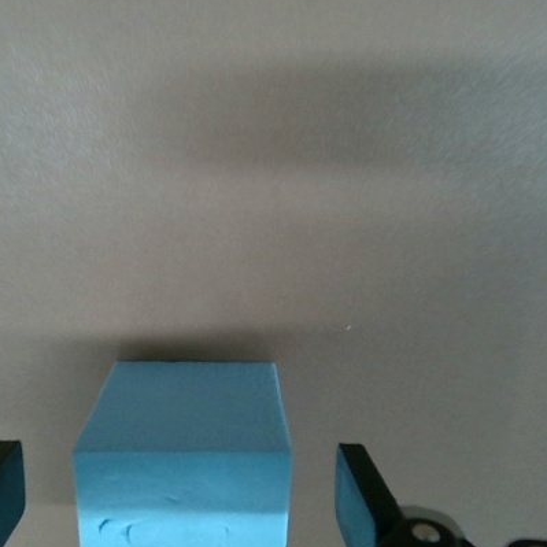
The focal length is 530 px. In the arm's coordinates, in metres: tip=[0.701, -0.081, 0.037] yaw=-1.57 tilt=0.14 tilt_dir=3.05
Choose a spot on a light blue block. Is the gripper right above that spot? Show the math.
Light blue block: pixel (183, 453)
Where the gripper would land: (179, 474)
Error right in the picture ≈ 0.003 m
Error up in the picture ≈ 0.018 m
Picture right, in the arm's axes = (cos(yaw), sin(yaw)) = (cos(-1.57), sin(-1.57)) = (0.001, -1.000)
Picture up, in the arm's axes = (-sin(yaw), cos(yaw)) = (1.000, 0.001)
Move = error right · picture right + error up · picture up = 0.003 · (0.001, -1.000) + 0.018 · (1.000, 0.001) = (0.018, -0.003) m
Goal = tip + move = (0.701, -0.081) + (0.018, -0.003) = (0.719, -0.084) m
Distance to move = √(0.018² + (-0.003)²) = 0.018 m
Lined up (within 0.02 m)? 0.018 < 0.02, so yes
